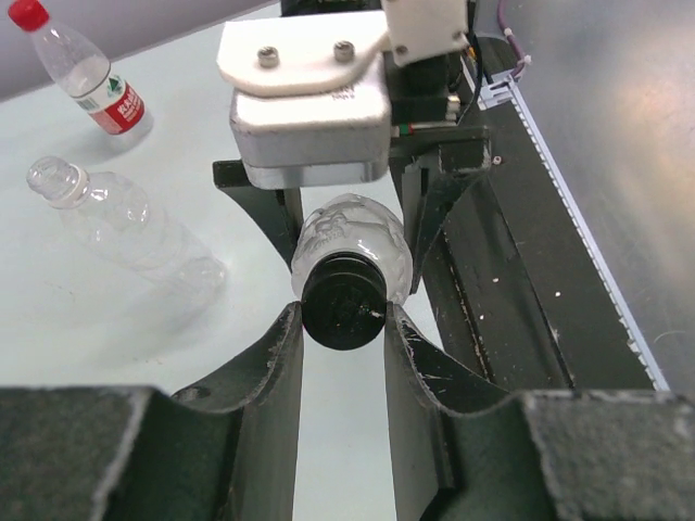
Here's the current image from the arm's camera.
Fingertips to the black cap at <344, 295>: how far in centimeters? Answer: 0.7
